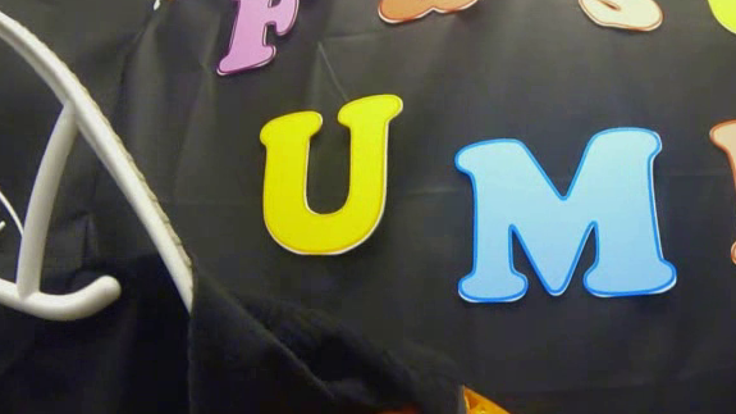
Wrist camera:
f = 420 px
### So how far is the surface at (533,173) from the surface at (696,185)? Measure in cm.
about 27.8 cm

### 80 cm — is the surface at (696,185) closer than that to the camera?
yep

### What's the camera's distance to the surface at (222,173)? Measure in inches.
about 31.7 in

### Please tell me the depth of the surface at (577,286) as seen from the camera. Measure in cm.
about 53.6 cm

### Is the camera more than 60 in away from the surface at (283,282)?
nope

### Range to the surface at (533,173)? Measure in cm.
about 59.5 cm

